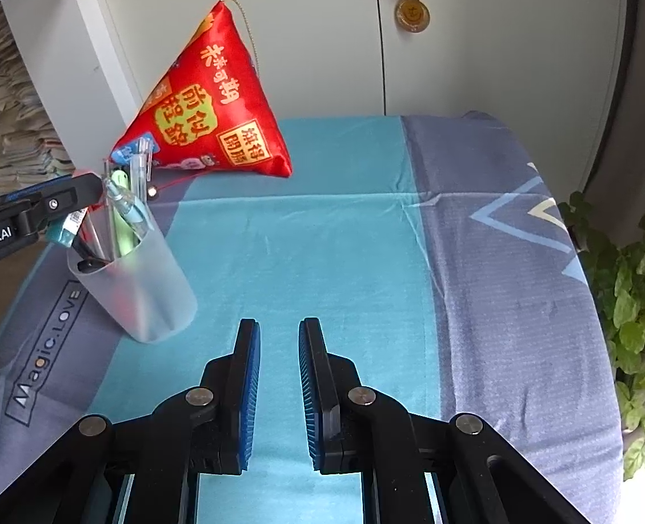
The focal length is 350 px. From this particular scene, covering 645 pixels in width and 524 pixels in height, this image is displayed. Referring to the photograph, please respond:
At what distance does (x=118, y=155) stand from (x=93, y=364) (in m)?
0.227

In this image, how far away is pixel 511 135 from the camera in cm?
39.4

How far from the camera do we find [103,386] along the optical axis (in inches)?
8.87

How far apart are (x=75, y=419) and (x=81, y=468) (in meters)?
0.224

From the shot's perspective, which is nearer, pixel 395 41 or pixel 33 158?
pixel 395 41

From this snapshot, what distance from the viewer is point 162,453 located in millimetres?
59

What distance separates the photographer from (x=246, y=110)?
32.8 centimetres

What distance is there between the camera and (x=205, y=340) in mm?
253

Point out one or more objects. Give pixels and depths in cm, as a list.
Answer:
- pen cup (133, 280): 20.2 cm

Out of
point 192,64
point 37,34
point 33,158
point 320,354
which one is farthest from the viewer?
point 33,158

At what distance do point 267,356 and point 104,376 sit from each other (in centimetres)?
13.5

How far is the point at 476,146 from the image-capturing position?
382mm

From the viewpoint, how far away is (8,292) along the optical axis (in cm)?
98.3

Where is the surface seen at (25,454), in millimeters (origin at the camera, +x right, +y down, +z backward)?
(-232, 167, -178)

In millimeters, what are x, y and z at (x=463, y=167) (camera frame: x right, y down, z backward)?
(157, -100, -356)

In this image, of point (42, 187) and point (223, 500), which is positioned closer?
point (42, 187)

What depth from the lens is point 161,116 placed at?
309mm

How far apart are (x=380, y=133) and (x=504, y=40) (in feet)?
1.201
